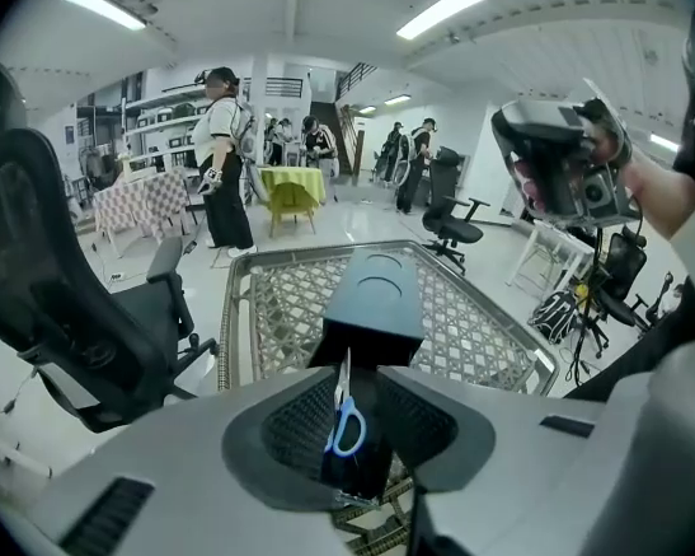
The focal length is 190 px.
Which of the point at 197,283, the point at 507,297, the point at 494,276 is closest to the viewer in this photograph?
the point at 197,283

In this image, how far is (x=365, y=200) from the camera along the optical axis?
379.5 cm

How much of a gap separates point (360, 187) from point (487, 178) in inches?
104.62

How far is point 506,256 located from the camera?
2.301 m

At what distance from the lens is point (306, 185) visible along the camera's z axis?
5.533ft

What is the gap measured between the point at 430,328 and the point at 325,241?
1860 mm

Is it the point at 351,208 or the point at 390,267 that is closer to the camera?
the point at 390,267

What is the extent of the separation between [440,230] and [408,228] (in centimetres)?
116.3

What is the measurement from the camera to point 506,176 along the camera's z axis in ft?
10.166

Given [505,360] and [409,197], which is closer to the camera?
[505,360]

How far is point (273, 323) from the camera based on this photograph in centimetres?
35.7

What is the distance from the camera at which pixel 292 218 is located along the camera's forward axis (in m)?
2.602

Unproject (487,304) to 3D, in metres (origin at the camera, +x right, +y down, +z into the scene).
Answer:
(0.369, 0.074, 0.432)

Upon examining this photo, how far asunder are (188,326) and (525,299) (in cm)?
256.0

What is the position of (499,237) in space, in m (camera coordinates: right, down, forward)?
(2.904, -0.771, 2.980)

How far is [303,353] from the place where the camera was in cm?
31.3

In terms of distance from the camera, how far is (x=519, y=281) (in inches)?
70.15

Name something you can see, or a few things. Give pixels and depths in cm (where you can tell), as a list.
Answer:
- box [375,294]: 32.9 cm
- scissors [343,421]
